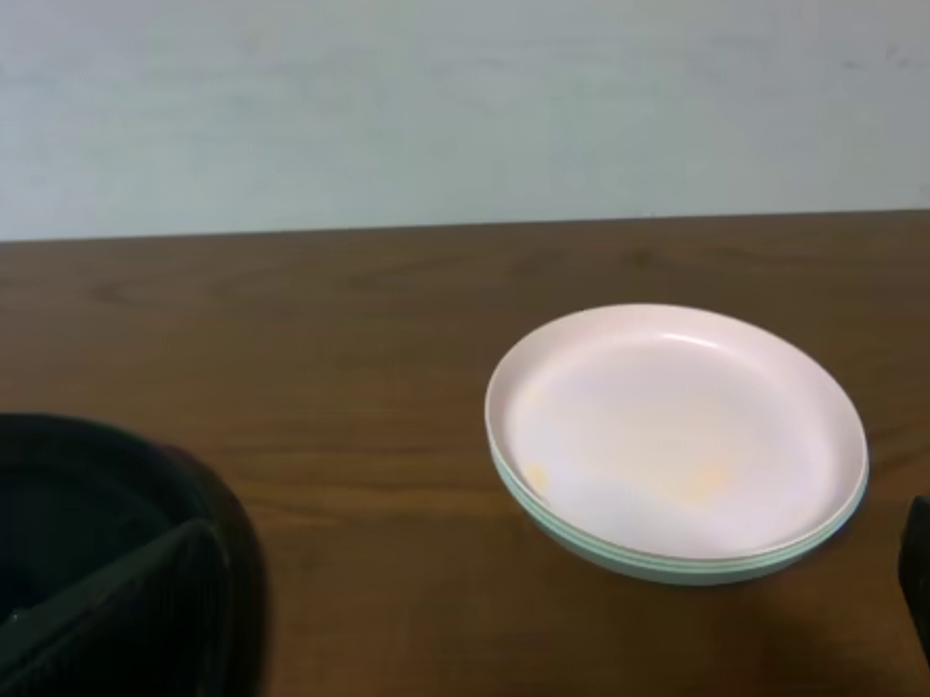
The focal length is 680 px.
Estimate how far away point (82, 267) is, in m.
0.557
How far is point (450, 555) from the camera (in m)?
0.302
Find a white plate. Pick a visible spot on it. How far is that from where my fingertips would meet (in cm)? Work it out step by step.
Where the fingertips would meet: at (542, 566), depth ≈ 9.5 cm
White plate: at (679, 437), depth ≈ 35.4 cm
Ahead = object depth - fingertip depth = 35.4 - 9.5 = 25.9 cm
Right of the fingertips ≈ 7.0 cm
Down from the fingertips ≈ 2.8 cm
Straight-line distance = √(ahead² + right² + down²) = √(25.9² + 7.0² + 2.8²) = 27.0 cm
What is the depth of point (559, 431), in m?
0.354
